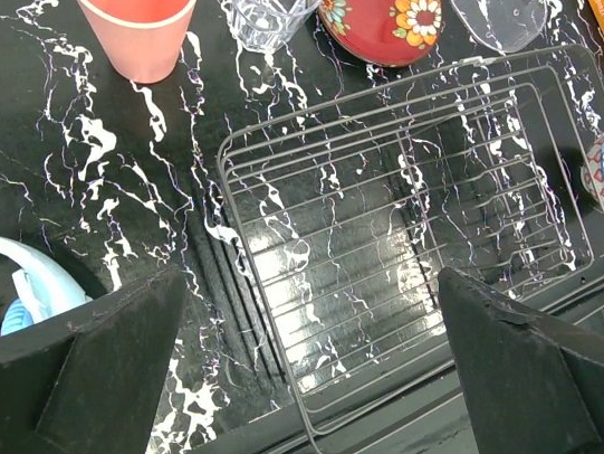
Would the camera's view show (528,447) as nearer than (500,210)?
Yes

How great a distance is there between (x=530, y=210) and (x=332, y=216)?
265 mm

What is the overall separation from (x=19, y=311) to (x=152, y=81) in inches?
8.79

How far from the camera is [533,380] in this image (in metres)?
0.085

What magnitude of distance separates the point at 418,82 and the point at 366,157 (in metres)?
0.117

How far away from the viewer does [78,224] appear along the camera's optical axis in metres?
0.381

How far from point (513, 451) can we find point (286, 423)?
36.1 centimetres

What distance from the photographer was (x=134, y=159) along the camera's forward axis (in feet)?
1.310

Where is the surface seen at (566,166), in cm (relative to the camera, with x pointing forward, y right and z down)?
(55.2, 34.7, -8.0)

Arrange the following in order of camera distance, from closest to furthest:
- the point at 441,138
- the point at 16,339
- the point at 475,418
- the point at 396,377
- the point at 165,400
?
1. the point at 16,339
2. the point at 475,418
3. the point at 165,400
4. the point at 396,377
5. the point at 441,138

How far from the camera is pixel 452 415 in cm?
46.7

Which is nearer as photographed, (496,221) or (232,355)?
(232,355)

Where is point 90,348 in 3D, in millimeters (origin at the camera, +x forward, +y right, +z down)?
(87, -41, 24)

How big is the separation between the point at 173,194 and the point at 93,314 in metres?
0.324

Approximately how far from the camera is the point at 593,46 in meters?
0.589

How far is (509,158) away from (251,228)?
1.096 ft

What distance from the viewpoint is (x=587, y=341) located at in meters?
0.081

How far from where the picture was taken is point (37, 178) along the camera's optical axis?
14.77 inches

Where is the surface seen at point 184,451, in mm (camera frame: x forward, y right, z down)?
(391, -103, 197)

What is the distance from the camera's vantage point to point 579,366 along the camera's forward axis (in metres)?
0.071

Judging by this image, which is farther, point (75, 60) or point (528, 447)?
point (75, 60)

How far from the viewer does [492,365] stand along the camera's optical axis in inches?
4.10

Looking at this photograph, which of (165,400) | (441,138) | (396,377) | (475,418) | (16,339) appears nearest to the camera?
(16,339)
